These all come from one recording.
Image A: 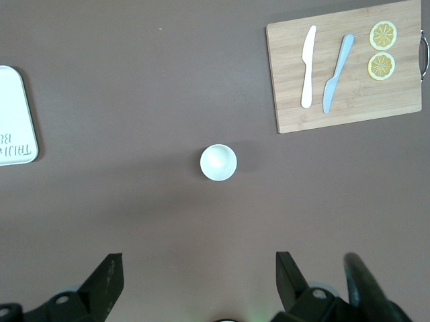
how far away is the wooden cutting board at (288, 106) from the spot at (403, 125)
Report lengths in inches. 11.2
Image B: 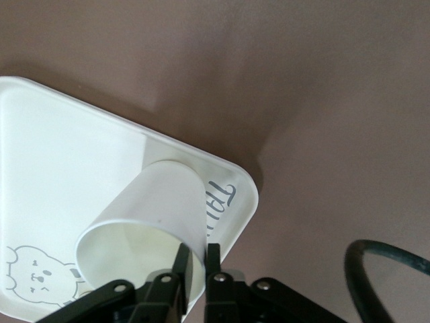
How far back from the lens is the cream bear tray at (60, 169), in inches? 8.6
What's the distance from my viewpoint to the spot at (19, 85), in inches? 7.2
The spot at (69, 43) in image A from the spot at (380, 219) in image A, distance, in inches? 33.5
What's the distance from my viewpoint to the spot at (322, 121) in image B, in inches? 7.4
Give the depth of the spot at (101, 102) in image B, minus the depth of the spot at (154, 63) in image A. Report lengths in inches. -15.4
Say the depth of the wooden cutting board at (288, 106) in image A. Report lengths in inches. 23.3
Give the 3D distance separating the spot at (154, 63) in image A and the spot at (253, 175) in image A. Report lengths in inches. 13.6
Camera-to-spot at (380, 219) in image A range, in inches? 25.7
